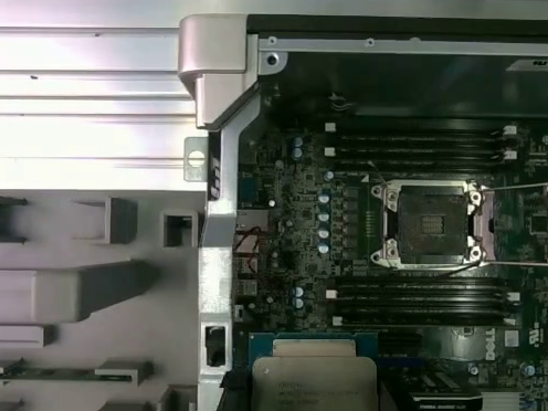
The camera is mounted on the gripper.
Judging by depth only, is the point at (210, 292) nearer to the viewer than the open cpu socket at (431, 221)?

Yes.

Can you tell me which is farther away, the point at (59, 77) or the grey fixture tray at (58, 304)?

It would be the point at (59, 77).

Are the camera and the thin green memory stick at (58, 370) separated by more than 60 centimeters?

No.

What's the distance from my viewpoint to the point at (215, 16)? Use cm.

I'd say 22.7 centimeters.

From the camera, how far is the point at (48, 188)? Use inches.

Depth: 15.6 inches.

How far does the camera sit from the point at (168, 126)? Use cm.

It's about 39.8 centimeters away.

